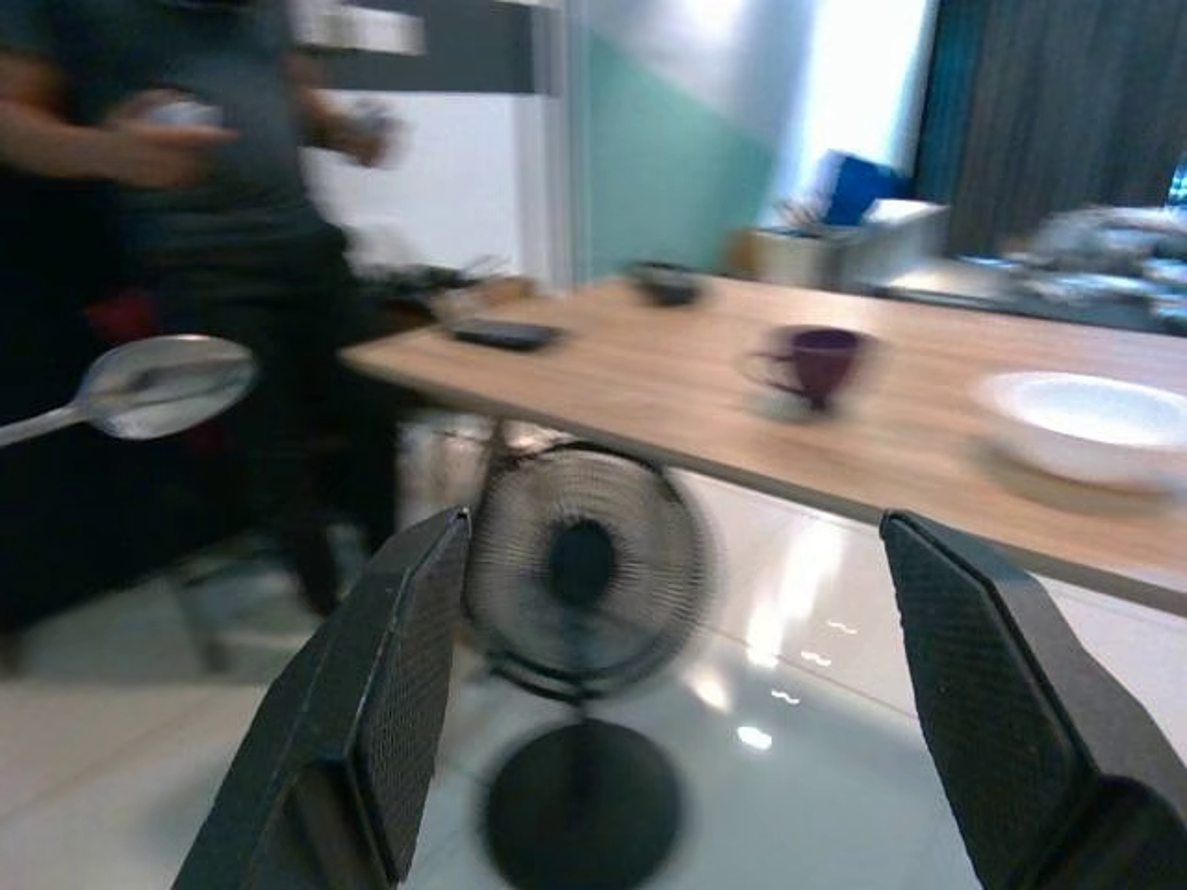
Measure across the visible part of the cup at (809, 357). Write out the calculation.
Physical size ≈ 8.4 cm
Edges: (772, 339), (850, 378)
Size in the image = √((850 - 772)² + (378 - 339)²) = 87 px
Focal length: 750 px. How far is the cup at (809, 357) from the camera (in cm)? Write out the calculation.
Distance from the camera = focal length · physical size / size in the image = 750 · 8.4 / 87 = 72.4 cm
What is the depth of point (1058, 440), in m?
0.561
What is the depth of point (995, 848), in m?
0.076
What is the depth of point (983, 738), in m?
0.078
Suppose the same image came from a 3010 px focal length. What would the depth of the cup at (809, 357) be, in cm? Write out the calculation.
Distance from the camera = focal length · physical size / size in the image = 3010 · 8.4 / 87 = 290.6 cm
